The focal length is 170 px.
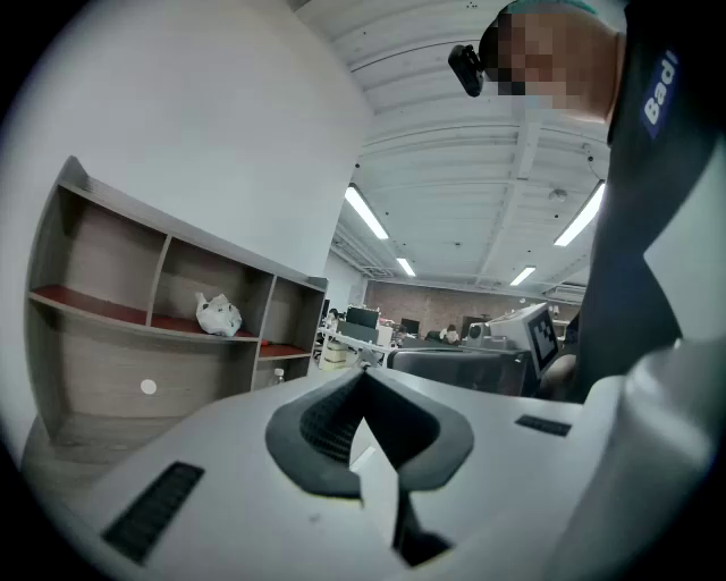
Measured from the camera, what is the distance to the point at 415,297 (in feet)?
17.90

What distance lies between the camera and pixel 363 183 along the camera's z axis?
241.8 centimetres

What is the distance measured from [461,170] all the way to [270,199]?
2.31 meters

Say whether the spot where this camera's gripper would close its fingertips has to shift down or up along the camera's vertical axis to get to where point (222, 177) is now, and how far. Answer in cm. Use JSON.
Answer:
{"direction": "up", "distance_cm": 41.0}

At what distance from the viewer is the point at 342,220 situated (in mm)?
3515

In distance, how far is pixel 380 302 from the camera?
18.428ft

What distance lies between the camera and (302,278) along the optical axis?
0.77 m

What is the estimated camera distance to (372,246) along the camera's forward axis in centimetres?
446.8

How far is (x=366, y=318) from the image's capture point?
3.11 meters

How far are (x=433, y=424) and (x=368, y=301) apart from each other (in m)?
5.59

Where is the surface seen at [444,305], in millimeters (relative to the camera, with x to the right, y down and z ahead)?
(2584, 560, 5201)

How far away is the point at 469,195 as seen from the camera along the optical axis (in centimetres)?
213.3

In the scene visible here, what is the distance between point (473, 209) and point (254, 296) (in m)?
3.13

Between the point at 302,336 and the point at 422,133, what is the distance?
222.1 centimetres

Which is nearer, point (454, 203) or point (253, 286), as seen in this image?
point (253, 286)

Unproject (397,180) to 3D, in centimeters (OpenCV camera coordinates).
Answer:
(49.2, -157.0, 223.3)

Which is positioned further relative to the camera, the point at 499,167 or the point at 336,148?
the point at 499,167

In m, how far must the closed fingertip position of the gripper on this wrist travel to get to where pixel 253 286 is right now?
0.60

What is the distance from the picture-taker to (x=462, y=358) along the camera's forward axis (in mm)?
136

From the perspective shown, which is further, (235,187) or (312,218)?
(312,218)

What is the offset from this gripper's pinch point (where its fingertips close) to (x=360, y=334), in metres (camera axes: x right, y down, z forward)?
(-0.072, 0.753, 2.841)

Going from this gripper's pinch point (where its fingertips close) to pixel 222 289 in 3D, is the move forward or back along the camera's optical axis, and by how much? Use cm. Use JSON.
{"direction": "forward", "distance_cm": 35.8}

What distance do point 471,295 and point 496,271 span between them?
1.15 m

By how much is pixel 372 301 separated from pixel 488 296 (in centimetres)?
388.1

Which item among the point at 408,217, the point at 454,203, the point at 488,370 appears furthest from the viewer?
the point at 408,217

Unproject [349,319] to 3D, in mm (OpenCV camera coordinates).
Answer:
(-264, 592, 3221)

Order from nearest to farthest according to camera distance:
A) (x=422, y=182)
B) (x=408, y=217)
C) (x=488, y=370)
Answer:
(x=488, y=370)
(x=422, y=182)
(x=408, y=217)
